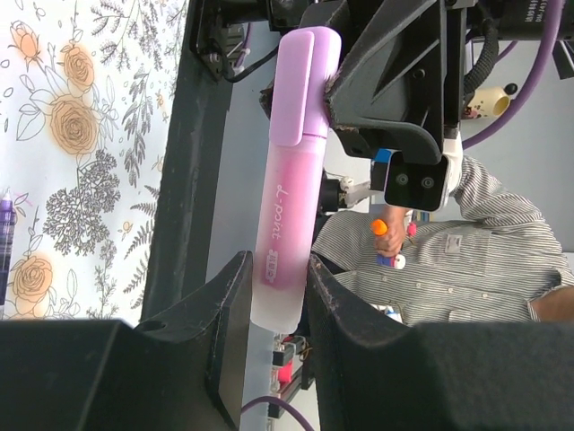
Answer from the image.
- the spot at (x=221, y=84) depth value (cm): 47.0
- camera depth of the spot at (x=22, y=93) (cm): 20.7
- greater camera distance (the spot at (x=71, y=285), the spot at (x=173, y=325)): spot at (x=71, y=285)
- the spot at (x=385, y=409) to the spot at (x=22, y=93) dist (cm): 25.3
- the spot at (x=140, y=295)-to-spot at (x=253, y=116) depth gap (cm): 27.2
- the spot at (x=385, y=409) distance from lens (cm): 4.2
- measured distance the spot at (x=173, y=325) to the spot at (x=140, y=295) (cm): 27.5
